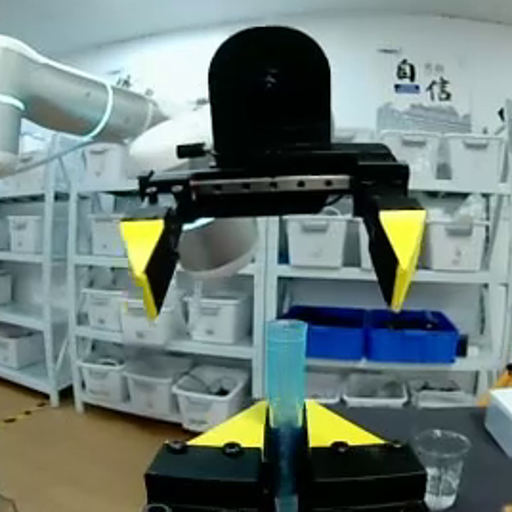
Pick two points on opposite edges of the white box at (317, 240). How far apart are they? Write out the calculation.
Physical size ~ 24.7 cm
Opposite edges: (289, 240), (344, 240)
Size in pixels = 344 - 289 = 55 px
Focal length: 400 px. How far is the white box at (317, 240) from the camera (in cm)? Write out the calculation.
Depth = focal length * physical size / size in pixels = 400 * 24.7 / 55 = 179.6 cm
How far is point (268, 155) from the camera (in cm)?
20.6
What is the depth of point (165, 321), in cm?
192.6
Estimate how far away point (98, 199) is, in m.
2.494
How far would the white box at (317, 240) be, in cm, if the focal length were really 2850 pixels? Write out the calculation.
Depth = focal length * physical size / size in pixels = 2850 * 24.7 / 55 = 1279.9 cm
